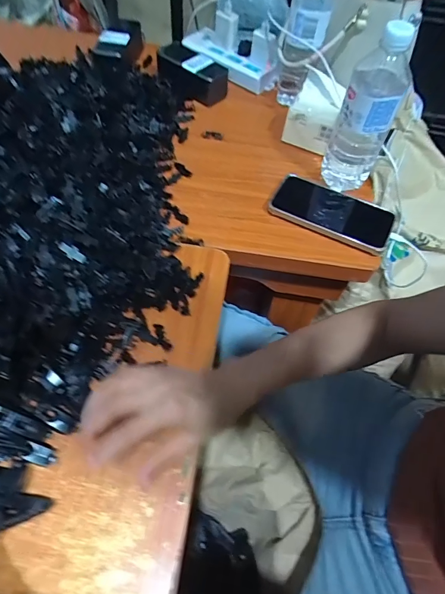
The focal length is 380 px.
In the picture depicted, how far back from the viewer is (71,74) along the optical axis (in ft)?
1.849

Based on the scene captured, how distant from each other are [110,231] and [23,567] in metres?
0.325

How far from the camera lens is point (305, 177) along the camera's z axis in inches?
23.74

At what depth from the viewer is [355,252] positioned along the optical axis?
515 millimetres

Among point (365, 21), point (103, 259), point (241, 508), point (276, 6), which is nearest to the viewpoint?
point (103, 259)

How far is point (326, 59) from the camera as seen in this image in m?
0.592

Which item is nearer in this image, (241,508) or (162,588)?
(162,588)

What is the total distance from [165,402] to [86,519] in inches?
5.45

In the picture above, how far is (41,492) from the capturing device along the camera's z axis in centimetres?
34.6

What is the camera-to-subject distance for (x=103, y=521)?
336 millimetres

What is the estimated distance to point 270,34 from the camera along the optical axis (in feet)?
2.093

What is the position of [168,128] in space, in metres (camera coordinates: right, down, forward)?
(-0.086, -0.270, 0.610)

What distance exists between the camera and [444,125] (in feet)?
3.946

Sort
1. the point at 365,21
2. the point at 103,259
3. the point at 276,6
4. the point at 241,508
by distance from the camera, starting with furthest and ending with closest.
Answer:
the point at 276,6
the point at 241,508
the point at 365,21
the point at 103,259

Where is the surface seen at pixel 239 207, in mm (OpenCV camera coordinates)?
(24, -129, 546)

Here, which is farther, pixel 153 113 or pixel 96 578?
pixel 153 113

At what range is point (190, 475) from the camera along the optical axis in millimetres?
358

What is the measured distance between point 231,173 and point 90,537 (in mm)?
489

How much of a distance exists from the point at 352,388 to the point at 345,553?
0.643 ft

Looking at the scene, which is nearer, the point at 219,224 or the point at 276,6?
the point at 219,224

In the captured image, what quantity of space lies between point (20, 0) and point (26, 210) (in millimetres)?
875

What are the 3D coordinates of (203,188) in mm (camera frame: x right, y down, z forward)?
(-28, -161, 563)

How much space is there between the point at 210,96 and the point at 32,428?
1.924ft
